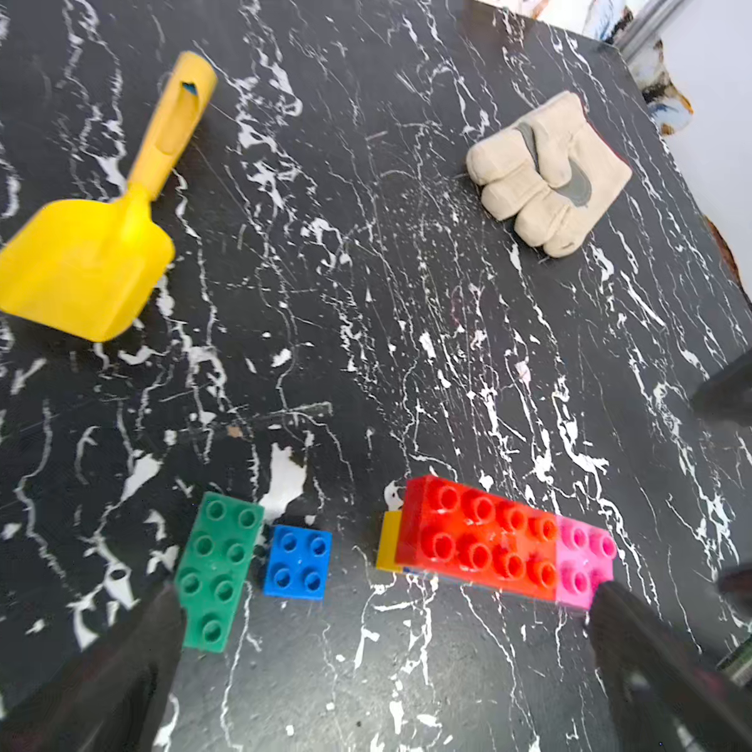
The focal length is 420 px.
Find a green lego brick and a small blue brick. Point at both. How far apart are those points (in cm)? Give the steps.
Green lego brick: pixel (212, 570), depth ≈ 20.3 cm
Small blue brick: pixel (296, 573), depth ≈ 21.9 cm
Difference across the image ≈ 3.8 cm
Depth difference = 21.9 - 20.3 = 1.6 cm
Distance = √(difference across the image² + depth difference²) = √(3.8² + 1.6²) = 4.1 cm
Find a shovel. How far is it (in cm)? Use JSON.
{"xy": [74, 272], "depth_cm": 22.9}
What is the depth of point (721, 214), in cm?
61.7
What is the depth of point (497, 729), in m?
0.254
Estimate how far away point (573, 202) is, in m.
0.447
